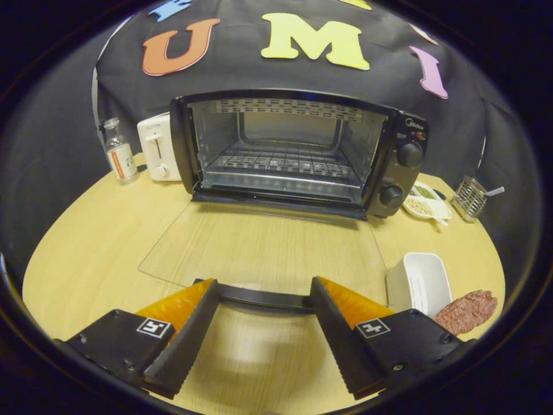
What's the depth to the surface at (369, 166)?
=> about 24.1 centimeters
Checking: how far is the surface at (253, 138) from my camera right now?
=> about 43.7 centimeters
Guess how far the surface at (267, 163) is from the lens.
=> about 34.1 centimeters
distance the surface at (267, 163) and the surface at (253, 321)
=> about 29.6 centimeters
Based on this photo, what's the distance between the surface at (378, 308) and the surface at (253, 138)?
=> about 46.0 centimeters
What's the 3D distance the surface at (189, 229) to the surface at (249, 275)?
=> about 12.3 centimeters
